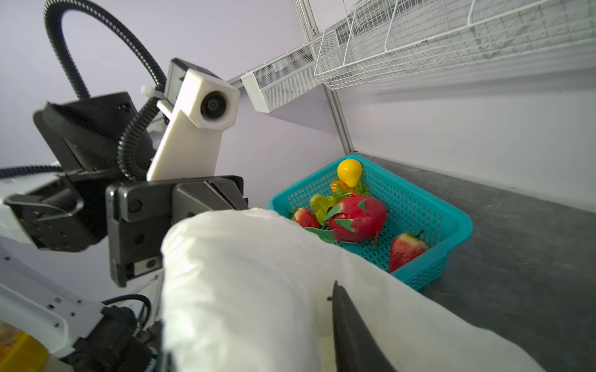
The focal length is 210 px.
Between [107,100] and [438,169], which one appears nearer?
[107,100]

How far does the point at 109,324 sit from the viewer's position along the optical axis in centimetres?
35.7

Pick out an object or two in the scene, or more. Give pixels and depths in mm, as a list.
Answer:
- strawberry (405,250): 340 mm
- dragon fruit (357,222): 398 mm

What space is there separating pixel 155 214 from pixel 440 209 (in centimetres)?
34.9

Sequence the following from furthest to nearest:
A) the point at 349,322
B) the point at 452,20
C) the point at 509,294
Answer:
the point at 452,20 > the point at 509,294 > the point at 349,322

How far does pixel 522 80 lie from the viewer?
0.340m

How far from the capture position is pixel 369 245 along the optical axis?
0.435m

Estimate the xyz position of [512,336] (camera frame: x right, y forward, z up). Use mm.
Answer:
(253, 251, -178)

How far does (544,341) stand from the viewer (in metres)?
0.237

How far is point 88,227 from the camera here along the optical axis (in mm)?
195

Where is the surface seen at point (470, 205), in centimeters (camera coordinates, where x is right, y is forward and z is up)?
(33.6, 41.7, -5.0)

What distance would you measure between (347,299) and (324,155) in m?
0.784

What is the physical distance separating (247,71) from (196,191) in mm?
601

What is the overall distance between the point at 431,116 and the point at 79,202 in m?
0.627

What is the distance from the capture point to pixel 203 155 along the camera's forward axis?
0.169 metres

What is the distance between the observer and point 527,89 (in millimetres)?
341

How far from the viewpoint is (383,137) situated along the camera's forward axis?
0.683 meters

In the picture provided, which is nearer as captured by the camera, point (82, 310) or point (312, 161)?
point (82, 310)
